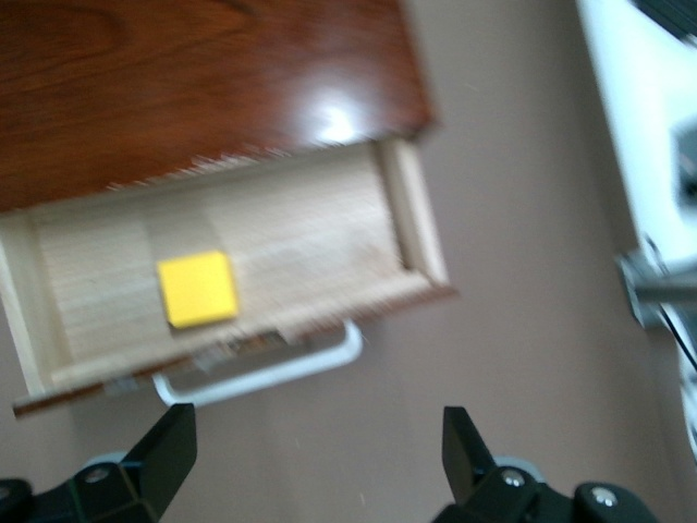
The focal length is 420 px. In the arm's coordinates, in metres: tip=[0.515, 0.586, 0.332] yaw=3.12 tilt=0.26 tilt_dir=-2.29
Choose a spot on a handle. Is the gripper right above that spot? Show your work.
Handle: at (272, 372)
Spot straight below the gripper: (291, 337)
Gap right in the image ~ -0.021 m
Gap up in the image ~ -0.015 m
Image right, in the arm's axes = (cos(yaw), sin(yaw)) = (cos(3.12), sin(3.12)) = (-1.000, 0.022)
Image up, in the arm's axes = (-sin(yaw), cos(yaw)) = (-0.022, -1.000)
Move = gap right * image right + gap up * image up = -0.021 * (-1.000, 0.022) + (-0.015) * (-0.022, -1.000) = (0.021, 0.015) m
Goal = tip + move = (0.515, 0.586) + (0.021, 0.015) = (0.536, 0.601) m
Length of the move = sqrt(0.021**2 + 0.015**2) = 0.026 m
Lined up (within 0.02 m)? 0.026 >= 0.02, so no
